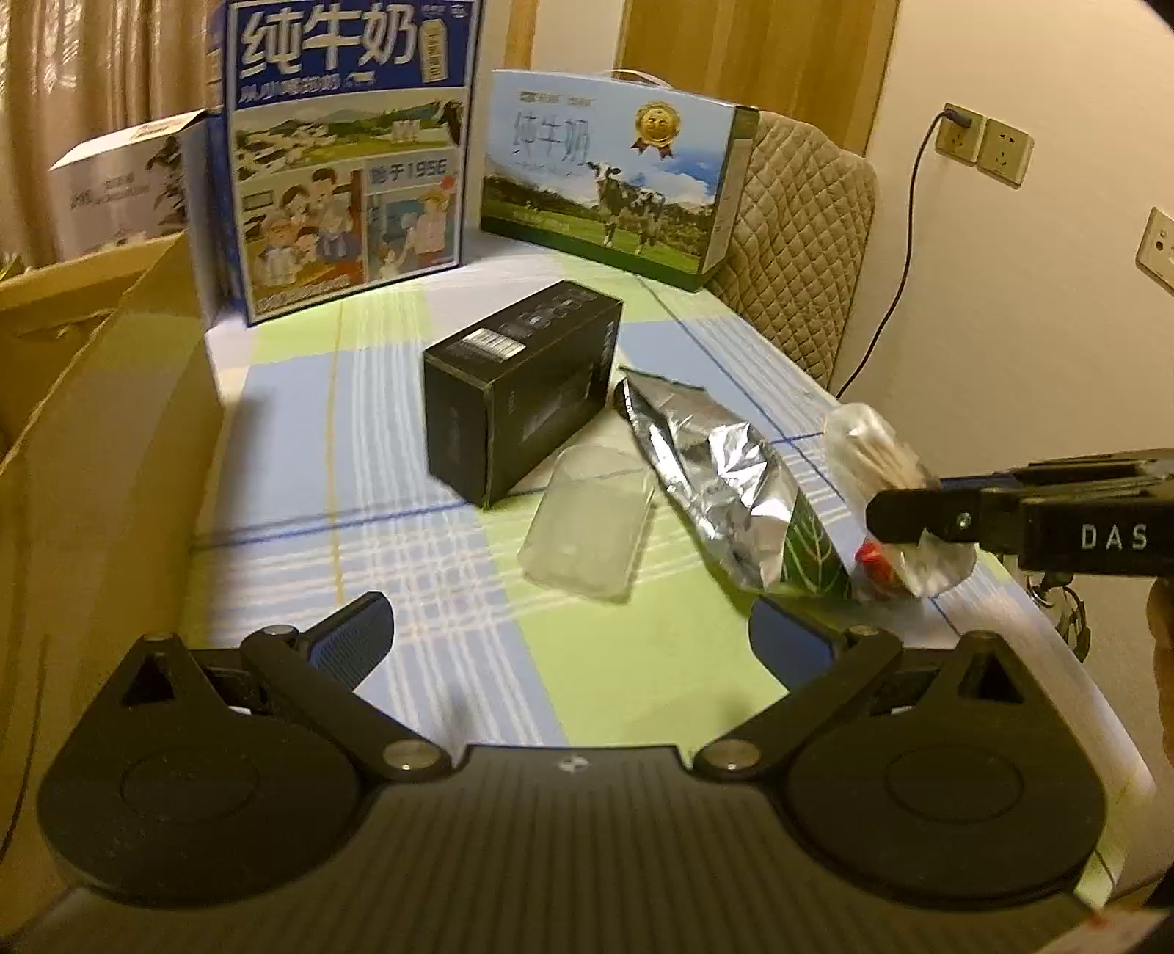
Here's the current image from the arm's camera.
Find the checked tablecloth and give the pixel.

(309, 470)

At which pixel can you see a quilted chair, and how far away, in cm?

(800, 243), 76.0 cm

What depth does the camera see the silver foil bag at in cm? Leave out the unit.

28.4

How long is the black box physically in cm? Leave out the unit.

13.9

